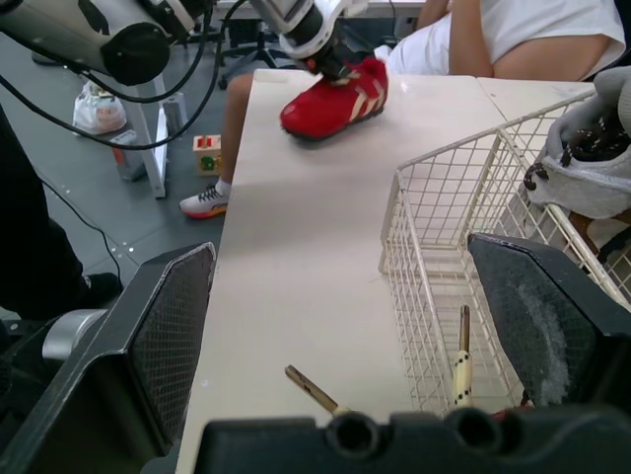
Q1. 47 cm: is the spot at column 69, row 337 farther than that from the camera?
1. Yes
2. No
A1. 2. No

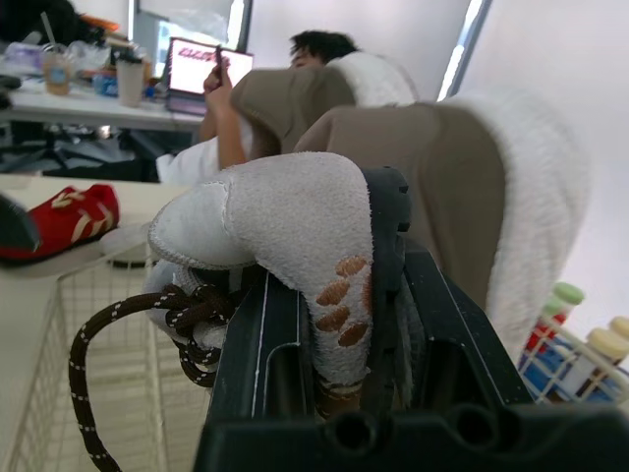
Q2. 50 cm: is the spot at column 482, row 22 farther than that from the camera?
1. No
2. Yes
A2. 2. Yes

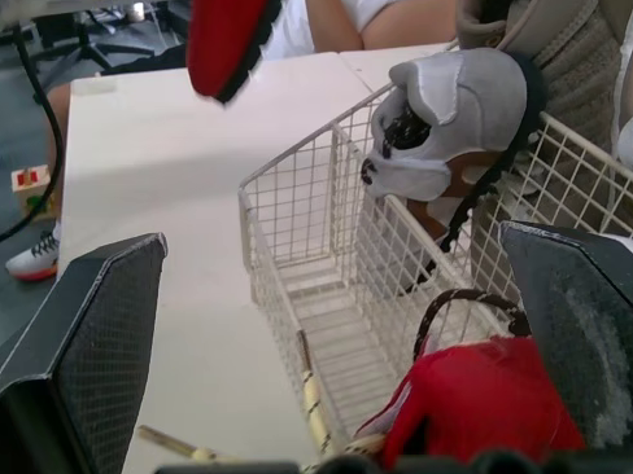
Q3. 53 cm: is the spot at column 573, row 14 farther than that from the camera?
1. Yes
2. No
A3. 2. No

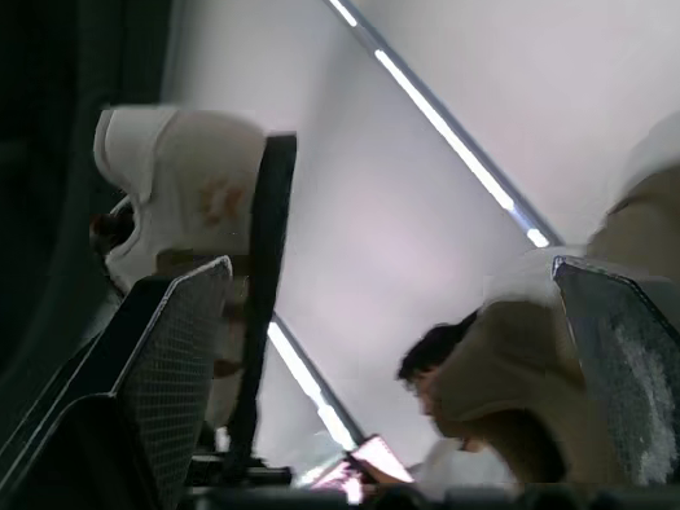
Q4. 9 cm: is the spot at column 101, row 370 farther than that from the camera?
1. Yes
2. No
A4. 2. No

